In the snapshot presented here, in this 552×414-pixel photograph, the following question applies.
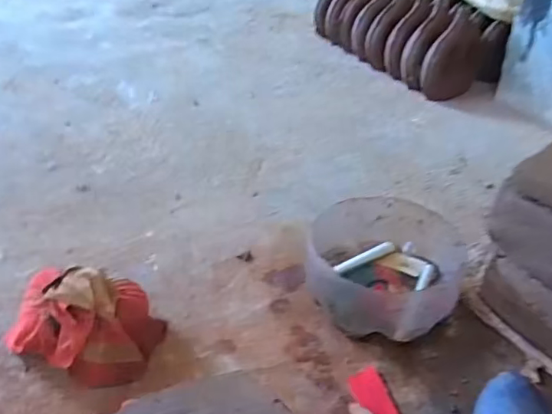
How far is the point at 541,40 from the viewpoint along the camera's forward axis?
55.32 inches

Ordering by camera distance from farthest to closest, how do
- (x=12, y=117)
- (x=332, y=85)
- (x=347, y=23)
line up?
(x=347, y=23) → (x=332, y=85) → (x=12, y=117)

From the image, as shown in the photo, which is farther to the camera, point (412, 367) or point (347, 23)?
point (347, 23)

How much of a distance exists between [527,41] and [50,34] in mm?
1489

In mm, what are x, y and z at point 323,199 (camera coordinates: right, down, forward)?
(98, -15, 1113)

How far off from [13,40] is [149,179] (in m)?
0.98

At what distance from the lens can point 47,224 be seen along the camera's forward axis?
103.5cm

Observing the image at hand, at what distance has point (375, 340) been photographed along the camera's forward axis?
2.753 ft

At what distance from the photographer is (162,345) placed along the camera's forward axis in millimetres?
823

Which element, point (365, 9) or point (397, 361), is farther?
point (365, 9)

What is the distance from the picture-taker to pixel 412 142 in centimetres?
135.8

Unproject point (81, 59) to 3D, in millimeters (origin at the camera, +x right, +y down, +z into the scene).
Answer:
(-588, -448, 1692)

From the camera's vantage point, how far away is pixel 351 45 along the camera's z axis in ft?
5.79

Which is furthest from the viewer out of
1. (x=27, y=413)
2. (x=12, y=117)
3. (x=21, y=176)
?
(x=12, y=117)

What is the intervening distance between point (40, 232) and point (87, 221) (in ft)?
0.27

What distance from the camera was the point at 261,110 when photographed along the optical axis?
145.6 centimetres

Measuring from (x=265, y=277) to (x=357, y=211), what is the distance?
19.3 cm

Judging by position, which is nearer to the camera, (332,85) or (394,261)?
(394,261)

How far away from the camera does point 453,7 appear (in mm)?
1565

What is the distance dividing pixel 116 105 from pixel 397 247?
2.769 feet

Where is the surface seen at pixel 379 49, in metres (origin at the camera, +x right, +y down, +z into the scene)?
(0.321, -0.486, 1.685)

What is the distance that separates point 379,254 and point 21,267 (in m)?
0.61

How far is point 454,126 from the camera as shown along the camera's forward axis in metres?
1.43
